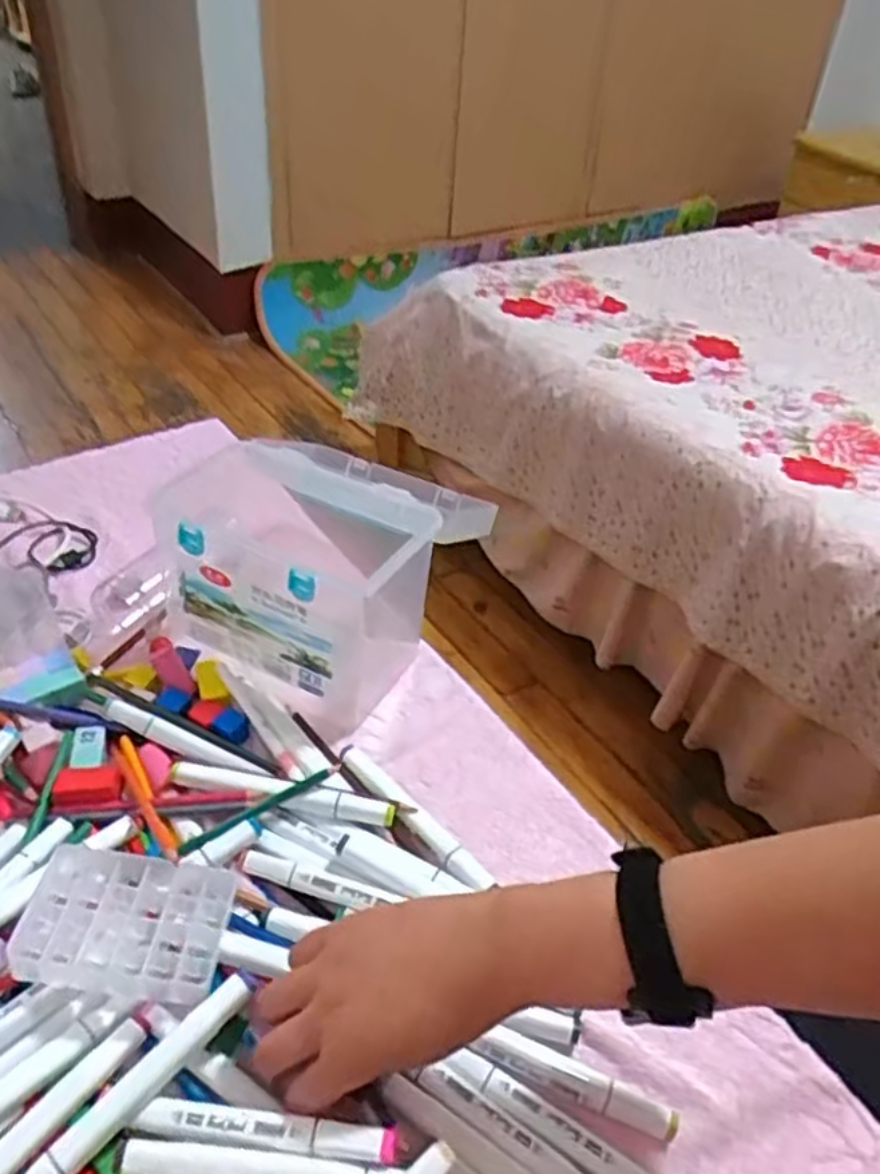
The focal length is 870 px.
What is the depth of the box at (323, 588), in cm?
72.6
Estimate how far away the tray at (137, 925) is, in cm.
48.5
